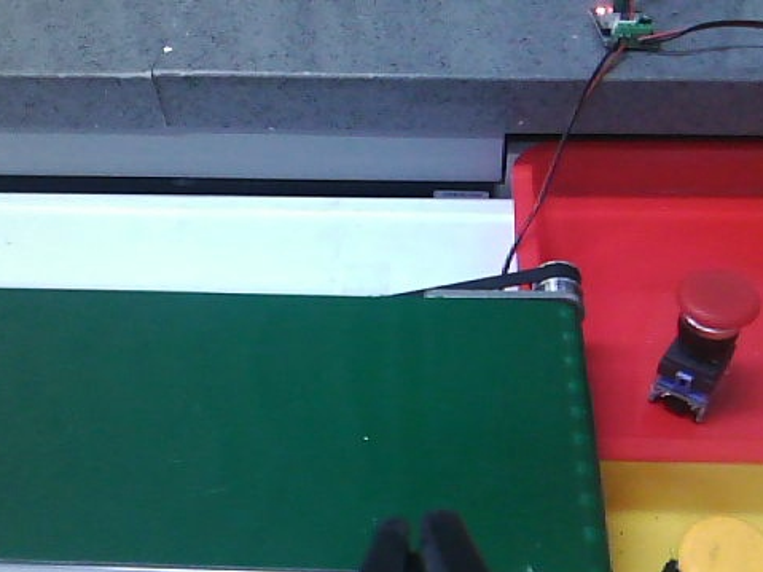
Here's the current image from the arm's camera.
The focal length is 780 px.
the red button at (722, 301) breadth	4 cm
